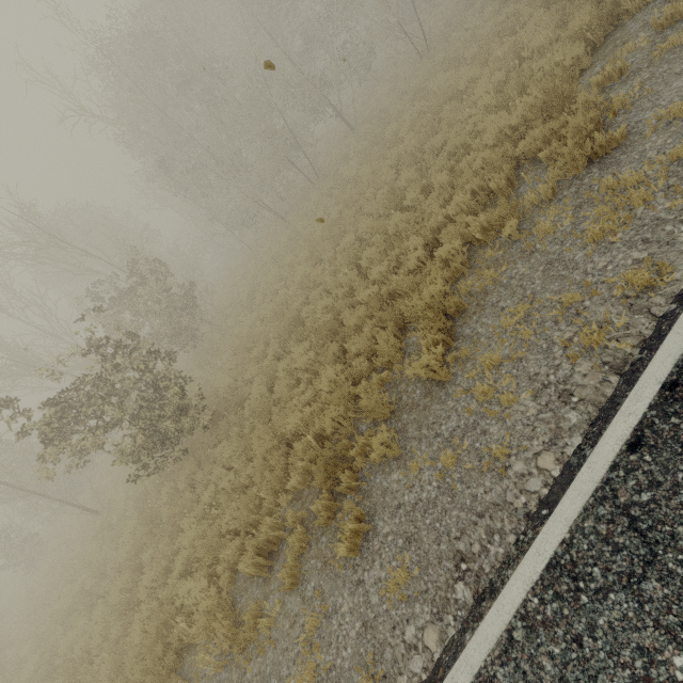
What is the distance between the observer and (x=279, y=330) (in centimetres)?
1030

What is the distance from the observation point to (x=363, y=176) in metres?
13.0

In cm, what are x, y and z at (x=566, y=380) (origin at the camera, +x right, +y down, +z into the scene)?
(239, 41, 363)

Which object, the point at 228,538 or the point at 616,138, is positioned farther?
the point at 228,538

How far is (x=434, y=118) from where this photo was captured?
1168 centimetres

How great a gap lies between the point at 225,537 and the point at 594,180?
29.0 ft

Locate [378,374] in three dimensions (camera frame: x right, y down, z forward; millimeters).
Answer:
(672, 594, 6230)

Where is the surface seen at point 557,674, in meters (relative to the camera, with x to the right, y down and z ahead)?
(1.51, 2.33, 2.38)

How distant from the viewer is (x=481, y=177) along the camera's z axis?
7008 millimetres

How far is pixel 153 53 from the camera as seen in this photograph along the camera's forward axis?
60.4 ft

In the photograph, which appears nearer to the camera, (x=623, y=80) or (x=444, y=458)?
(x=444, y=458)

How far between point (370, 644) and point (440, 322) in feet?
13.0

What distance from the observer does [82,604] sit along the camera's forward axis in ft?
31.4

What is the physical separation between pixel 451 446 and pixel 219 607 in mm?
4643

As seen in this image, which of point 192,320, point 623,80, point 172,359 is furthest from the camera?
point 192,320

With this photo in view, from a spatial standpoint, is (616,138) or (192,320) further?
(192,320)

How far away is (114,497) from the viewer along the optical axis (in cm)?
1427

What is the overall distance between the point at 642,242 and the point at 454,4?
22.5 metres

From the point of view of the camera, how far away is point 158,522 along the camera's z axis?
985cm

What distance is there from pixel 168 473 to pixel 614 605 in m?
12.3

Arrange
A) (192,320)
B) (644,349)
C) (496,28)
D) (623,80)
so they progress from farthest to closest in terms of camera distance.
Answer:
(192,320)
(496,28)
(623,80)
(644,349)

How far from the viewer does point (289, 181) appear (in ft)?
64.2

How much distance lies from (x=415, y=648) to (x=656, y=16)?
964cm
